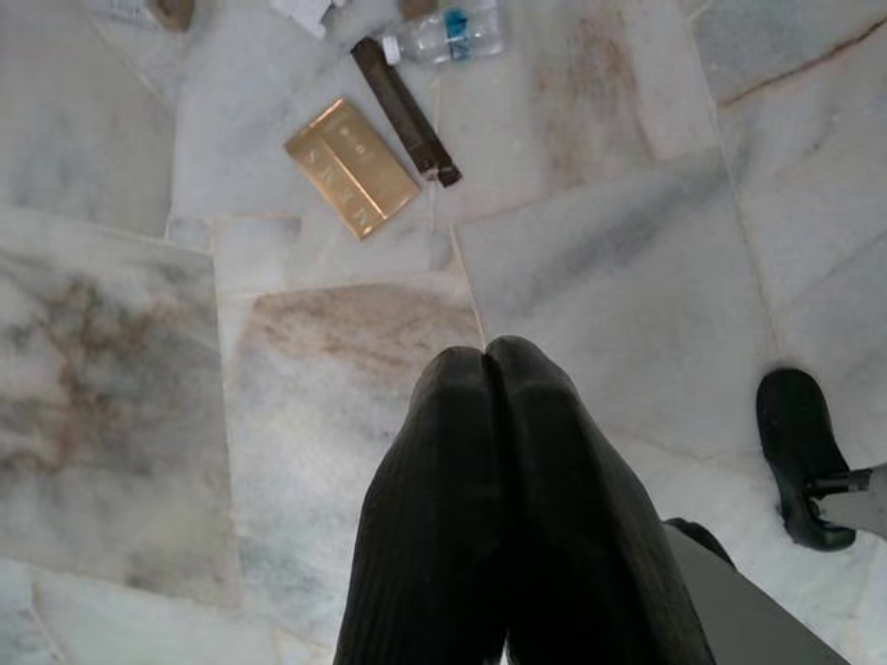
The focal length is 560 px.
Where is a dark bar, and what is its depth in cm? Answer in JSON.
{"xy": [405, 112], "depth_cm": 62.2}
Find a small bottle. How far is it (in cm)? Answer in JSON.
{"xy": [451, 28], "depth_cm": 60.9}
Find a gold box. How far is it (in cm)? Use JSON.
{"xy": [349, 166], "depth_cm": 63.5}
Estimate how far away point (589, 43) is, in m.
0.625
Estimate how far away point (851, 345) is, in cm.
61.5
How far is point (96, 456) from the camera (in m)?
0.695
